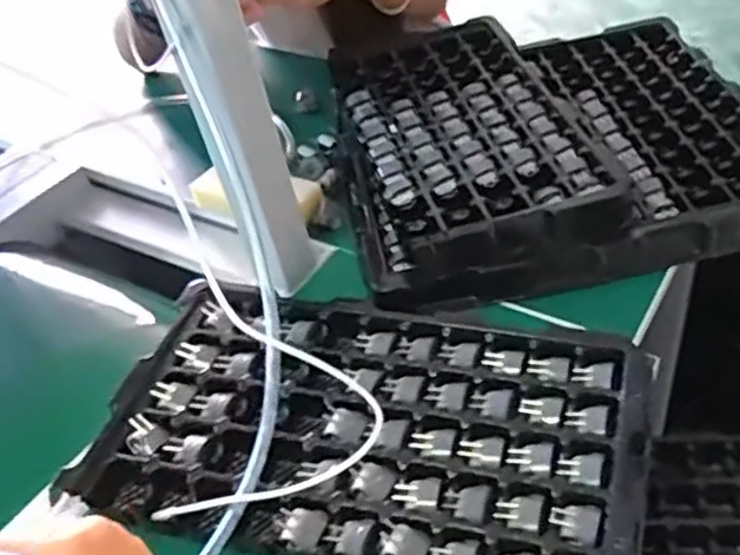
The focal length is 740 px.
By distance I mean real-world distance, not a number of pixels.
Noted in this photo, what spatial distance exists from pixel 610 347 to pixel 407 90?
1.233ft

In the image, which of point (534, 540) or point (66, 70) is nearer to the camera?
point (534, 540)

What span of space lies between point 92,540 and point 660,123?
1.971 ft

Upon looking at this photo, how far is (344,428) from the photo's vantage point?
50.0cm

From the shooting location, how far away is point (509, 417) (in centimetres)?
48.6

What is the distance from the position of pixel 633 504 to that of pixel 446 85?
47.4cm

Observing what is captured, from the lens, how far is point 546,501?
17.20 inches

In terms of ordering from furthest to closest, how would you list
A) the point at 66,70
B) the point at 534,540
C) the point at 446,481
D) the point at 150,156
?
the point at 66,70 > the point at 150,156 > the point at 446,481 > the point at 534,540

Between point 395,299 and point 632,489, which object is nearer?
point 632,489

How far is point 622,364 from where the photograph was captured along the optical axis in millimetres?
497

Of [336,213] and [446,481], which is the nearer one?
[446,481]

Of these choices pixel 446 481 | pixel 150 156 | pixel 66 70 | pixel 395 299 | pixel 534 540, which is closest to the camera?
pixel 534 540

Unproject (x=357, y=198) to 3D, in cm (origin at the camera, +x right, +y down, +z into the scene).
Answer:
(-1.0, -7.2, 68.4)

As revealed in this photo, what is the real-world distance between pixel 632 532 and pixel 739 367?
534 mm

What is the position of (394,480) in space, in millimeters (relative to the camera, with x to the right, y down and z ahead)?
(16, 129, 469)

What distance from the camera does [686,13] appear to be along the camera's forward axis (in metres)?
2.425

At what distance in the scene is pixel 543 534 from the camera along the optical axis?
0.424m

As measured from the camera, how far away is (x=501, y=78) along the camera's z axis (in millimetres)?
752

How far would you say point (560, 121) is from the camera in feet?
2.216

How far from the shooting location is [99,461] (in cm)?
50.8

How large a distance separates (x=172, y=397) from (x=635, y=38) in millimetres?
640

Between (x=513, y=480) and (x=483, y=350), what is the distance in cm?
10.8

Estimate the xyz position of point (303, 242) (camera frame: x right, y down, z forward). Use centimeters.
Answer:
(-5.6, -3.0, 63.8)
